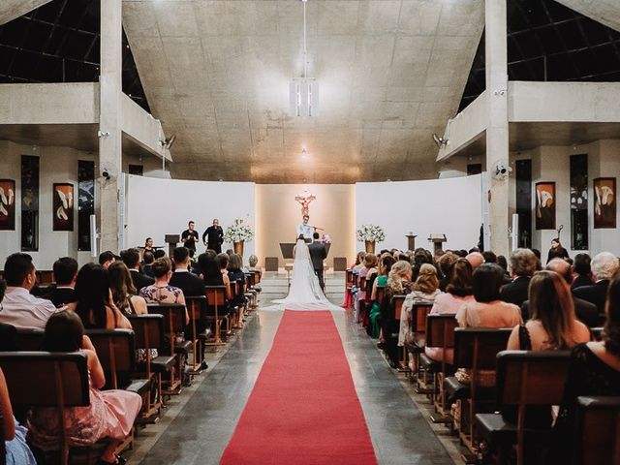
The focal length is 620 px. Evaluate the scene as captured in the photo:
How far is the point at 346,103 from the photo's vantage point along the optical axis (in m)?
17.4

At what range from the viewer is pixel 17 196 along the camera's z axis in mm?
16703

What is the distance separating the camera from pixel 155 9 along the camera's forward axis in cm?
1495

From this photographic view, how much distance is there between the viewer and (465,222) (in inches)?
689

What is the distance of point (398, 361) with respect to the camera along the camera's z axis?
679 centimetres

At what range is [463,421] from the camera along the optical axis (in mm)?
4324

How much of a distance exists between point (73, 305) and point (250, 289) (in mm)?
8399

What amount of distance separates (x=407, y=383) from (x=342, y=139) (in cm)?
1332

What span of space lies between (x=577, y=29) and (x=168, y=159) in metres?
11.9

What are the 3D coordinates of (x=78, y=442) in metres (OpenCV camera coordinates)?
(-1.15, 1.04, 3.11)

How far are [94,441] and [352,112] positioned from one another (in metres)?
15.4

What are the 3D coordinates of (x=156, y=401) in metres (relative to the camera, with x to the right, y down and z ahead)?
(-1.26, 1.38, 5.11)

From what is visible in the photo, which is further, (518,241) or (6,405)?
(518,241)

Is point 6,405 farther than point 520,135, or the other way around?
point 520,135

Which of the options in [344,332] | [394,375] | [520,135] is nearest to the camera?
[394,375]

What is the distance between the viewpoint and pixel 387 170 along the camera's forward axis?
19.9m

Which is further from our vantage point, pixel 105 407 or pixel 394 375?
pixel 394 375

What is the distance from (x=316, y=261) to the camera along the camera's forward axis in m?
13.8

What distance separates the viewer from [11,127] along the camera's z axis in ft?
47.4

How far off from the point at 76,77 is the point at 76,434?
48.3 ft

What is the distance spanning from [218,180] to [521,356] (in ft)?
58.8

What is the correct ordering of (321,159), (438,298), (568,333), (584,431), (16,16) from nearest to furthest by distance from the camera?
(584,431)
(568,333)
(438,298)
(16,16)
(321,159)

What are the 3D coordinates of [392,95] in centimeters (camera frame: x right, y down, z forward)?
(226, -375, 1708)
